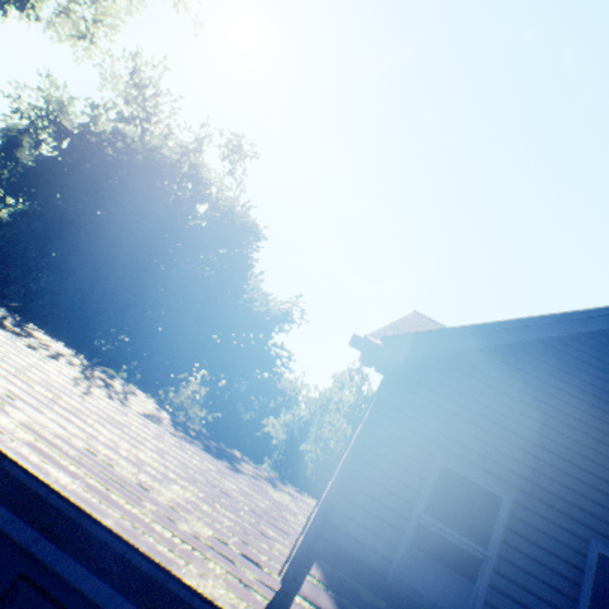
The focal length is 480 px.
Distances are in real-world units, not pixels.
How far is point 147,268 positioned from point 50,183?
8.82 metres

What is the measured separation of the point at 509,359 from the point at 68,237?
29841mm

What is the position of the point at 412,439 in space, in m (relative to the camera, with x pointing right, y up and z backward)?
(1.45, -1.76, -6.42)

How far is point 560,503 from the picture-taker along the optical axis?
598cm

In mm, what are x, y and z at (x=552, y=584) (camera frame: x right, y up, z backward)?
(2861, -3176, -5534)

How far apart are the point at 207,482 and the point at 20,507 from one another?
97.6 inches

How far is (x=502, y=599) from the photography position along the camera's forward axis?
547 cm

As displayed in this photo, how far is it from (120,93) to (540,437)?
35.5 meters

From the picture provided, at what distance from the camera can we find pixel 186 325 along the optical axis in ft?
141

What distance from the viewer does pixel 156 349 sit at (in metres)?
40.5

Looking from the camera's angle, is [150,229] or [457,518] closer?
[457,518]

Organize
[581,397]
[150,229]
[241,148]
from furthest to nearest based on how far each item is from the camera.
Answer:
1. [241,148]
2. [150,229]
3. [581,397]

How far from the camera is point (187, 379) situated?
44034mm

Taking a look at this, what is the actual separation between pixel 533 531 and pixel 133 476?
16.1 ft

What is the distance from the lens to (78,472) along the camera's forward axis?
5502 mm

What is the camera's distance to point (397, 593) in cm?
547

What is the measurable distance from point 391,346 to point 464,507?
967 centimetres

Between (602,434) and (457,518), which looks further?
(457,518)

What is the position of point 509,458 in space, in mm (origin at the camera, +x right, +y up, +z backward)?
(2717, -2005, -6276)

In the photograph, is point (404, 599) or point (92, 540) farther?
point (92, 540)

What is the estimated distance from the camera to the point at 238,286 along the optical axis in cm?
3798

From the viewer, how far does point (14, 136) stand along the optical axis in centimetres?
2969

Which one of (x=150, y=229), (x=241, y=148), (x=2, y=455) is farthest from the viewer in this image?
(x=241, y=148)
